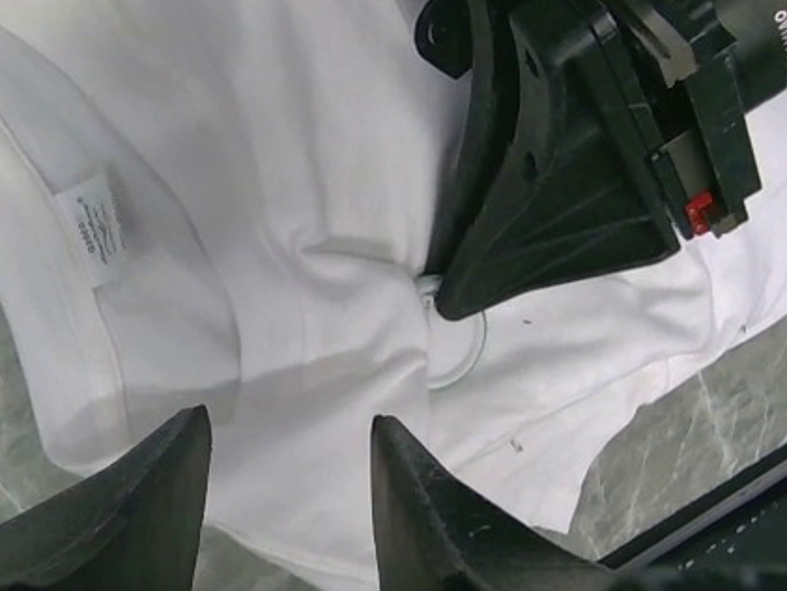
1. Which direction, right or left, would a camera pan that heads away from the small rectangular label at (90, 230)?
Right
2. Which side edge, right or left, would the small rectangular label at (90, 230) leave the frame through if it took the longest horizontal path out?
Right
